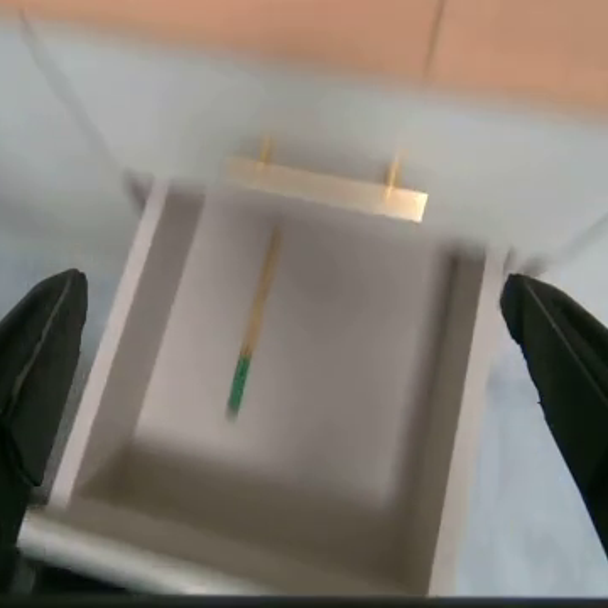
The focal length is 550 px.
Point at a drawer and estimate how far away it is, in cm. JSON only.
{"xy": [296, 499], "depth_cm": 58.7}
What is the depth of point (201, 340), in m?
0.628
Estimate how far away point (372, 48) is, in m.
0.270
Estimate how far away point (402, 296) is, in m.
0.616
